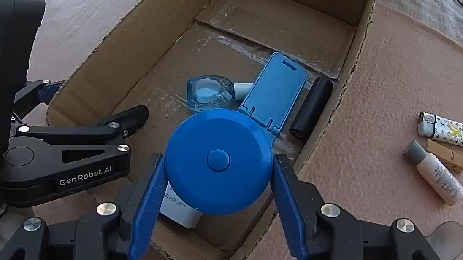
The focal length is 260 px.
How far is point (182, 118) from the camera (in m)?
0.21
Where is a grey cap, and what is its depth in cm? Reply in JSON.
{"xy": [414, 152], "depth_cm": 16.0}
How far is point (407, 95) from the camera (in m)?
0.20
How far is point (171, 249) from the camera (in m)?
0.12
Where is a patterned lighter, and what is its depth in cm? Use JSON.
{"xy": [438, 127], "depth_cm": 16.8}
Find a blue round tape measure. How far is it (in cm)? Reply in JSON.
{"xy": [220, 154], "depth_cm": 10.9}
